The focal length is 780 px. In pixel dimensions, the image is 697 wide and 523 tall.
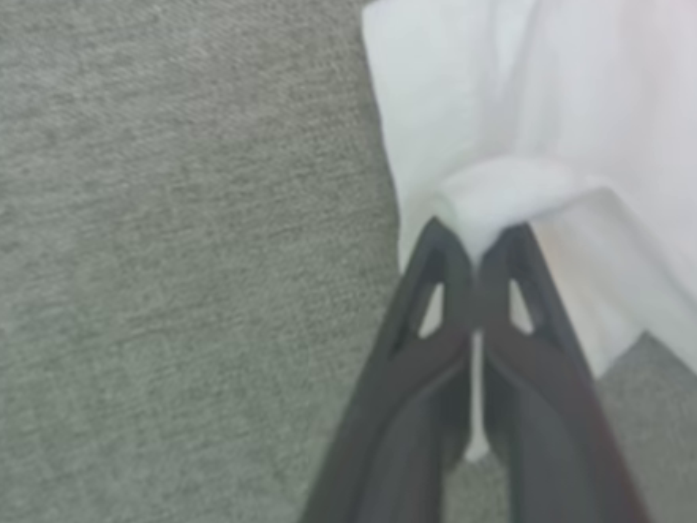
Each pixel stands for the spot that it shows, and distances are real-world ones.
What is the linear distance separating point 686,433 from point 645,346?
0.063 feet

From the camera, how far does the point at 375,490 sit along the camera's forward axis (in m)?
0.07

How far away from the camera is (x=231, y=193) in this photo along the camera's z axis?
0.436 ft

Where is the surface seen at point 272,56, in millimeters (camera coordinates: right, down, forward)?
(-13, -34, 132)

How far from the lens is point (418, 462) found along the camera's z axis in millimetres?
71

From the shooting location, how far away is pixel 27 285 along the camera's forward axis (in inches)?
5.26

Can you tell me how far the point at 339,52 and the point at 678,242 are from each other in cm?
6.6

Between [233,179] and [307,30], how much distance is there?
28 mm

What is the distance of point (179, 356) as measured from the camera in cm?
13.5

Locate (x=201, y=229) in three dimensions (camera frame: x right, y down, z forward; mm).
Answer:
(-23, -5, 133)

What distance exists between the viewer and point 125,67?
0.432 feet

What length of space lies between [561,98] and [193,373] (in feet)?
0.25

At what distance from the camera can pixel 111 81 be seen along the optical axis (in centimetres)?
13.2

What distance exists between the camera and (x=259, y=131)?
0.434ft

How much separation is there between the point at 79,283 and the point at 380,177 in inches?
1.97

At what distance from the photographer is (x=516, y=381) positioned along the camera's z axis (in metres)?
0.07

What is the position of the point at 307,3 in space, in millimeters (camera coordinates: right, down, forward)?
(-7, -44, 131)
